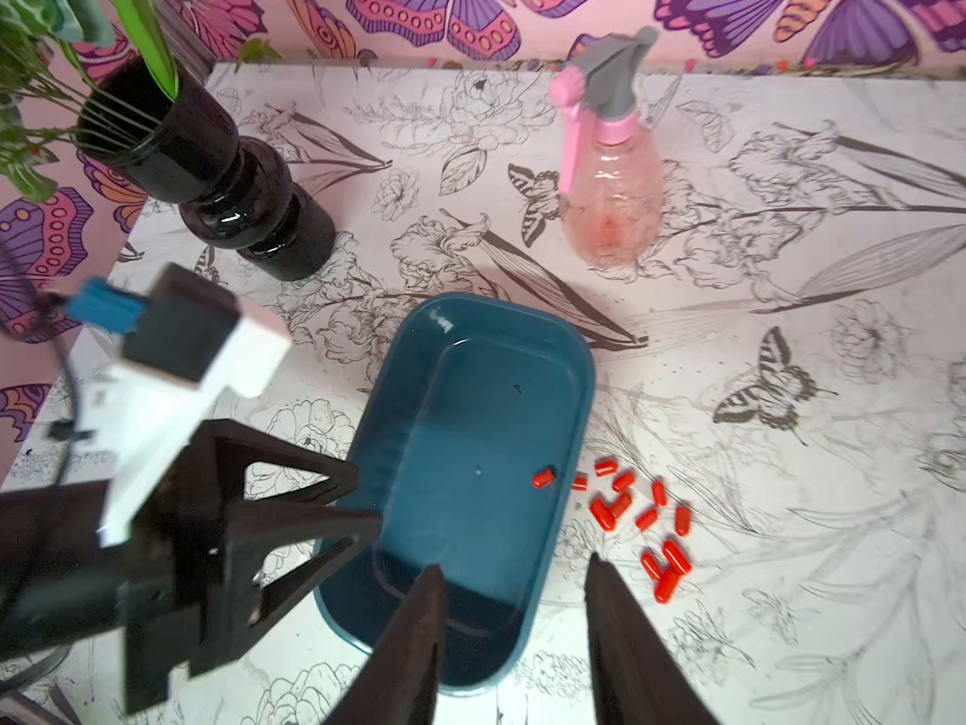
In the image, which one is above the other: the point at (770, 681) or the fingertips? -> The fingertips.
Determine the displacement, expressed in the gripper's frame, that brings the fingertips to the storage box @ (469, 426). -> Left 0.045 meters, down 0.128 meters and forward 0.237 meters.
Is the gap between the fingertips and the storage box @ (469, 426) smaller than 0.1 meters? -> No.
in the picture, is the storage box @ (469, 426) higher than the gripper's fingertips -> Yes.
